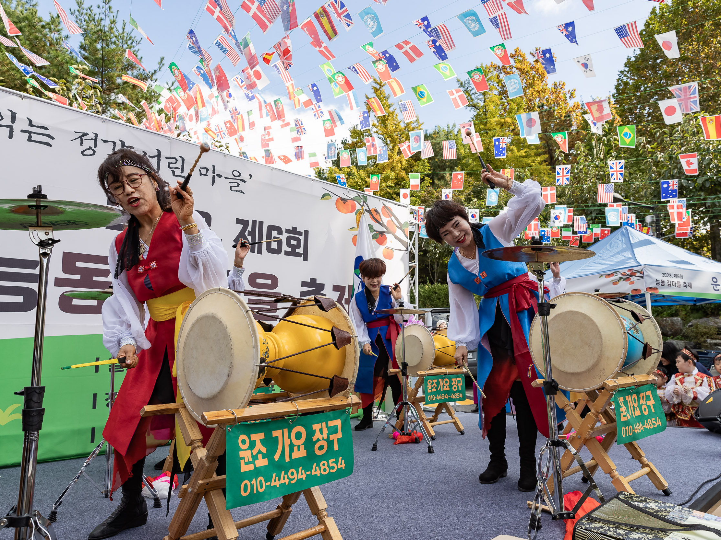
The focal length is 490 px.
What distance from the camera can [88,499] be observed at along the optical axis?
2539 mm

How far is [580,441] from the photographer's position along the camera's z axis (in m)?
2.36

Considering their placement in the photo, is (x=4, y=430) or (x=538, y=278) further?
(x=4, y=430)

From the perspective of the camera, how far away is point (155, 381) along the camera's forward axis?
6.26ft

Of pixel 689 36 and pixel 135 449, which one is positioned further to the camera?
pixel 689 36

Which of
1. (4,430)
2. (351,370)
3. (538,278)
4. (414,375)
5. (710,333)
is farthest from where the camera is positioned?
(710,333)

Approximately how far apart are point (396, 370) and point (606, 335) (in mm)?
2362

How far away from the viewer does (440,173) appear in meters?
19.5

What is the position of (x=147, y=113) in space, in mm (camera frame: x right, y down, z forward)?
(-4117, -3028, 9485)

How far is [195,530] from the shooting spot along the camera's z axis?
83.5 inches

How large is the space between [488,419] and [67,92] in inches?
408

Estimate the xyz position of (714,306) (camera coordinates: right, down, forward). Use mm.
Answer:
(8064, 828, 11118)

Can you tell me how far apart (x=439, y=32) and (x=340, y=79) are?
4.55ft

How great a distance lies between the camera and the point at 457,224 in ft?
8.44

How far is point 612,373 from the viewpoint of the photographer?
2.22m

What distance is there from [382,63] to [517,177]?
10.4 m

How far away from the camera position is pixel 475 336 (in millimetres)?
2750

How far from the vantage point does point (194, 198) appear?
422 cm

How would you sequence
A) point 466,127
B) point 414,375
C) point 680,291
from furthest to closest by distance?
point 466,127, point 680,291, point 414,375

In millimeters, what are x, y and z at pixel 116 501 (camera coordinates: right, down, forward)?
(-1247, 1184, 2511)

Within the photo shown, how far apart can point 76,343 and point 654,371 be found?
12.6ft

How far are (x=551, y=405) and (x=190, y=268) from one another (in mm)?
1533

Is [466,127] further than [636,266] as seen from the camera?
Yes
